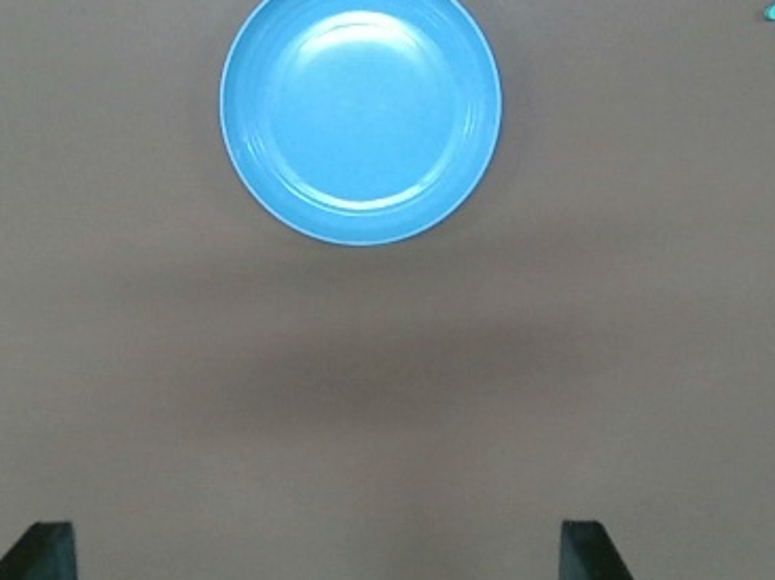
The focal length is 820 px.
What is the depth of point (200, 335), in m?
0.639
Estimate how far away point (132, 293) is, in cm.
63.1
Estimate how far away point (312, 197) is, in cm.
60.5
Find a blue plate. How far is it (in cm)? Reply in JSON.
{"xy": [358, 83], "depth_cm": 59.1}
